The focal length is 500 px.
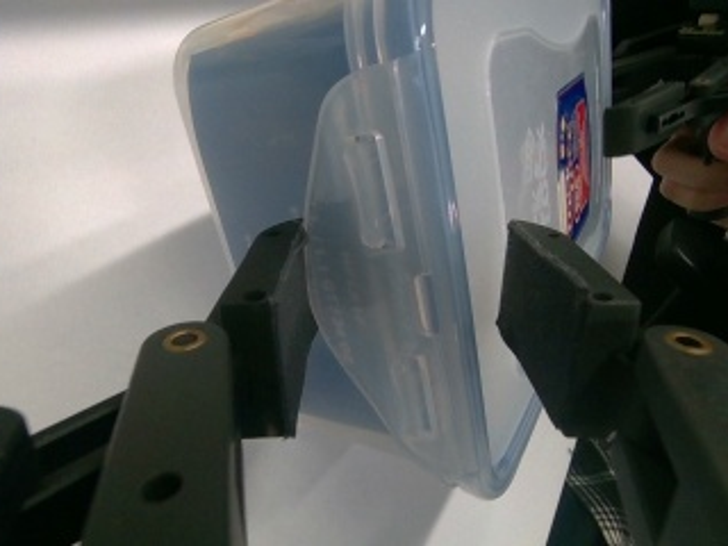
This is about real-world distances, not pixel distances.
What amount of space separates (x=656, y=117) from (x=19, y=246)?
239 mm

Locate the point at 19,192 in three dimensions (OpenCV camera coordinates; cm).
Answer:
(-9.8, -2.3, 14.2)

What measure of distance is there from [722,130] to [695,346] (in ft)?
0.70

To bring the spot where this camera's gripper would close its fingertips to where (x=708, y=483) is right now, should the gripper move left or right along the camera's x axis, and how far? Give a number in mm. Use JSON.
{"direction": "right", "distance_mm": 23}

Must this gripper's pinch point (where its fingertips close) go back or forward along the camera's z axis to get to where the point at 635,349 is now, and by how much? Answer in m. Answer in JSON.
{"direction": "back", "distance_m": 0.035}

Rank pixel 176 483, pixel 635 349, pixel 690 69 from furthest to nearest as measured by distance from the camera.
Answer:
pixel 690 69, pixel 635 349, pixel 176 483

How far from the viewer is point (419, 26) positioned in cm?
8.8

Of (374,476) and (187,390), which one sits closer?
(187,390)

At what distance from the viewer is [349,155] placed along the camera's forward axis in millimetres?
100

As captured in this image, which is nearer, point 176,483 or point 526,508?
point 176,483

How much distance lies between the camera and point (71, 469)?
0.07 metres

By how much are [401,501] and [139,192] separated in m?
0.13

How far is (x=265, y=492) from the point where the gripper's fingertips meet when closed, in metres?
0.08

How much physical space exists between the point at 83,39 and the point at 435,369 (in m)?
0.17

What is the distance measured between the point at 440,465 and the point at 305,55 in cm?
10.1

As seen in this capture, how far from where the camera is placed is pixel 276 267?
0.301 feet

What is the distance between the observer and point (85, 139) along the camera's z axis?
0.532 feet

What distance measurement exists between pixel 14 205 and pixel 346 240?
9.9 cm

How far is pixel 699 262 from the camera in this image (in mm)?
373

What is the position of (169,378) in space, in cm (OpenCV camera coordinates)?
(-2.6, 1.4, 6.7)

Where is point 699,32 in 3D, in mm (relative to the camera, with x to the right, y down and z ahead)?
(176, -126, 252)

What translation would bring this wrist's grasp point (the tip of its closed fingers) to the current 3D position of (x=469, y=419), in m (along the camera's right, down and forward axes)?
(0.012, 0.032, 0.002)

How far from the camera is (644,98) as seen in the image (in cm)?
20.7

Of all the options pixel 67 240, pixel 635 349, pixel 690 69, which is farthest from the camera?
pixel 690 69

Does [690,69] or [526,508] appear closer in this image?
[526,508]

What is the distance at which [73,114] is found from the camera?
0.539 feet

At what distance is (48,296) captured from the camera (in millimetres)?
133
